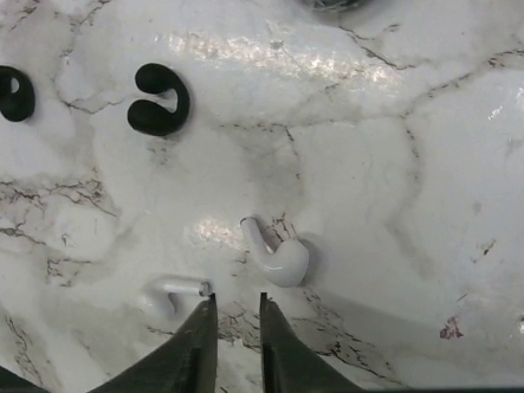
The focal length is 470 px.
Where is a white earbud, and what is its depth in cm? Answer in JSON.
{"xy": [283, 266], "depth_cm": 17.8}
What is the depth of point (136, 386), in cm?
8.2
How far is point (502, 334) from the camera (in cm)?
15.5
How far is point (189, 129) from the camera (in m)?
0.18
